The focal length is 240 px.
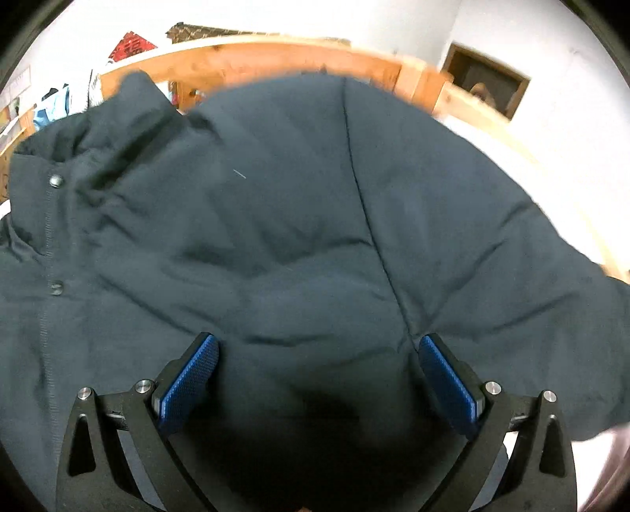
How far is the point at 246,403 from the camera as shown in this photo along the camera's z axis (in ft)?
0.310

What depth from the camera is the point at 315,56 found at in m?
0.211

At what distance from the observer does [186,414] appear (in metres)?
0.068

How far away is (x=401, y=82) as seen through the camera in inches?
9.74

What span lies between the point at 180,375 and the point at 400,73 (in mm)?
373

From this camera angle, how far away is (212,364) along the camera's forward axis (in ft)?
0.315

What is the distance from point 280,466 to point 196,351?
0.213 ft

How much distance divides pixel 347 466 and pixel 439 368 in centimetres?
6.2

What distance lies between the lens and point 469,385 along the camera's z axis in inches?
2.55

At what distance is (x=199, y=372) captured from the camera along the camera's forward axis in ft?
0.278

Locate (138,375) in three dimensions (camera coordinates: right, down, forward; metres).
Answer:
(-0.088, 0.056, 0.083)

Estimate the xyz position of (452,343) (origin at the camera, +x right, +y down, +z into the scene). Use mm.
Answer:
(74, 45, 113)

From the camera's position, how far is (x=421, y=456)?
80 millimetres
